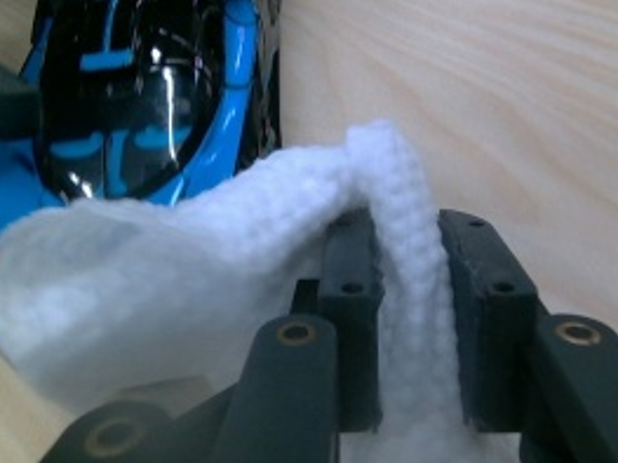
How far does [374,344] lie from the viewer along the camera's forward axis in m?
0.068

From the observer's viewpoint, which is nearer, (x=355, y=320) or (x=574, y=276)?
(x=355, y=320)

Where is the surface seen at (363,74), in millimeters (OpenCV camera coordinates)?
(16, -46, 149)

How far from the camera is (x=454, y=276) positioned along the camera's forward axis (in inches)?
3.09

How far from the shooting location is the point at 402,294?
0.080m

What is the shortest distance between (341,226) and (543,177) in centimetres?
6.4

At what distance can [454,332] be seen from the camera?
79 mm

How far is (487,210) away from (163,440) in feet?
0.299

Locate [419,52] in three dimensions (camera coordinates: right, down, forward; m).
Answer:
(0.033, -0.053, 0.148)

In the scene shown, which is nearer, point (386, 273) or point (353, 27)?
point (386, 273)

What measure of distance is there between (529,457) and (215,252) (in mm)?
57

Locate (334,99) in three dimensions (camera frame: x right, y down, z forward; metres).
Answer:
(0.008, -0.038, 0.146)

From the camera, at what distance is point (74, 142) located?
0.120m

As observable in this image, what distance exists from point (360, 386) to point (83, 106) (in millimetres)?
91

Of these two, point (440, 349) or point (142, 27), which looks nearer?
point (440, 349)

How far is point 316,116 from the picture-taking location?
0.144 metres

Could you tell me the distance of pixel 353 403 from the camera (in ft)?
0.229

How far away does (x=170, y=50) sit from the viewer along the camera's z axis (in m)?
0.119

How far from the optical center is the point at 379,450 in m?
0.075

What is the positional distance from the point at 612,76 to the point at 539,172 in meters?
0.040

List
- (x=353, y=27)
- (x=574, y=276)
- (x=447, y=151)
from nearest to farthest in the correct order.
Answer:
(x=574, y=276) < (x=447, y=151) < (x=353, y=27)

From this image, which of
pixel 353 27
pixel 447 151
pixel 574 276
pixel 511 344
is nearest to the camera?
pixel 511 344

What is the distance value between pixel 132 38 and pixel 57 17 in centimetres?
3.0
